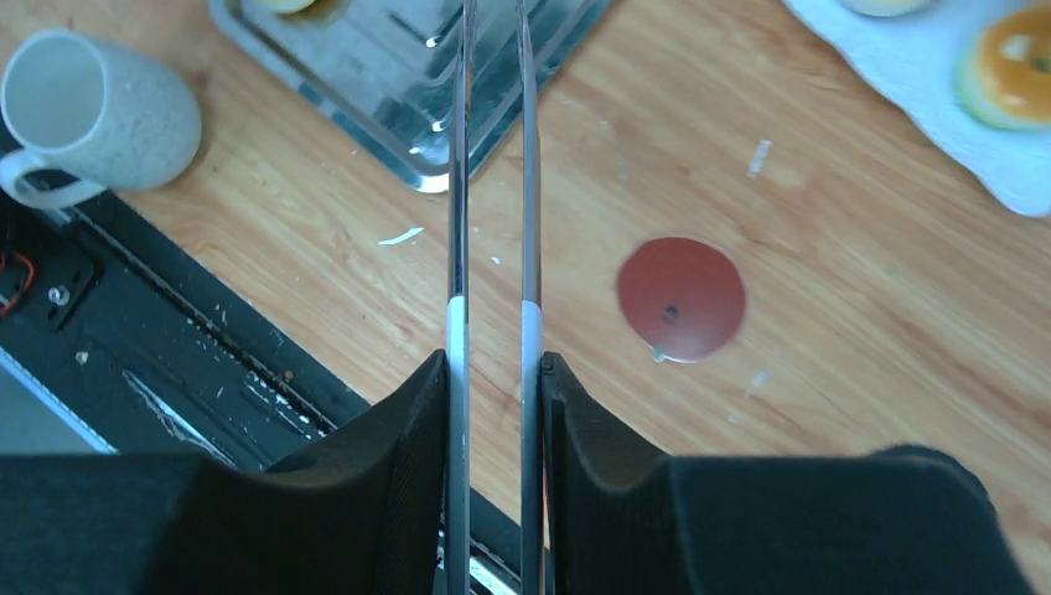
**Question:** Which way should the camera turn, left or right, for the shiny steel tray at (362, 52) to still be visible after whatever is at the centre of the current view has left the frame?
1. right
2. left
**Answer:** 2

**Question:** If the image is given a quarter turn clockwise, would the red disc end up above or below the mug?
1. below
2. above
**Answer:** 1

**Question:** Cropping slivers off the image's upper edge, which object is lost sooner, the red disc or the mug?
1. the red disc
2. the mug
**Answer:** 2

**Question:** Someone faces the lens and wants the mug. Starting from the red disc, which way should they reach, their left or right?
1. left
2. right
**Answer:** 2

